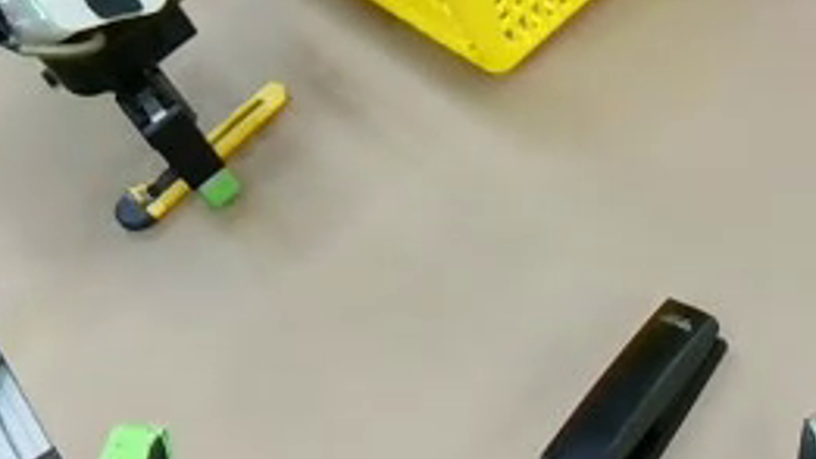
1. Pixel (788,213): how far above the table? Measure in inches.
approx. 0.0 inches
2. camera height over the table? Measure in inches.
approx. 20.0 inches
